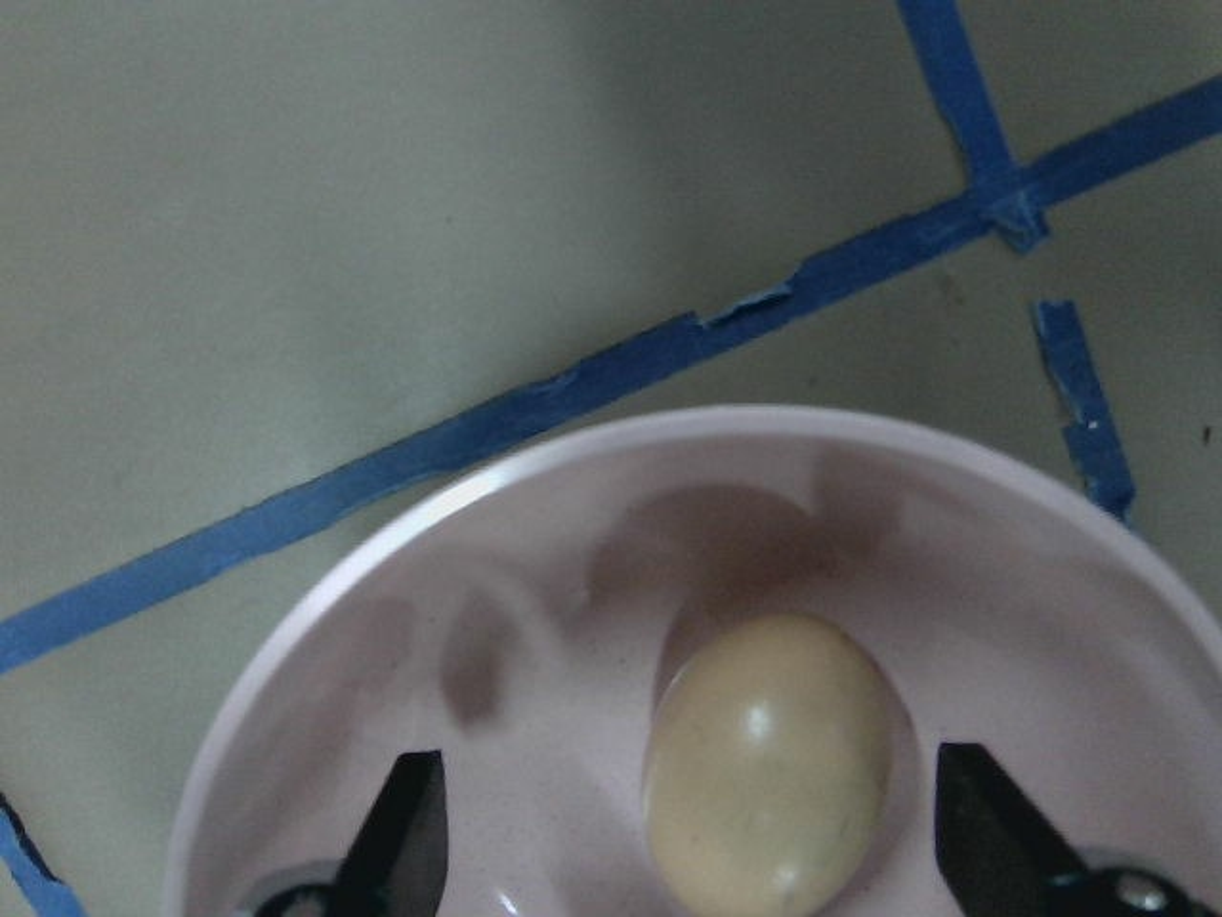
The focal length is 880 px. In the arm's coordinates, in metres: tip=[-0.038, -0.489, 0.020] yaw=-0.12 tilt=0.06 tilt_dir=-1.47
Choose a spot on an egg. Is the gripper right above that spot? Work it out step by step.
Egg: at (770, 763)
Going straight down, the gripper lands at: (684, 778)
Error right in the picture ≈ 0.013 m
Error up in the picture ≈ 0.010 m
Picture right, in the arm's axes = (cos(yaw), sin(yaw)) = (cos(-0.12), sin(-0.12)) = (0.993, -0.120)
Picture up, in the arm's axes = (-sin(yaw), cos(yaw)) = (0.120, 0.993)
Move = error right × picture right + error up × picture up = 0.013 × (0.993, -0.120) + 0.010 × (0.120, 0.993) = (0.014, 0.008) m
Target = tip + move = (-0.038, -0.489) + (0.014, 0.008) = (-0.024, -0.481) m
Length of the move = √(0.014² + 0.008²) = 0.016 m
Lined up (within 0.02 m)? 0.016 < 0.02, so yes
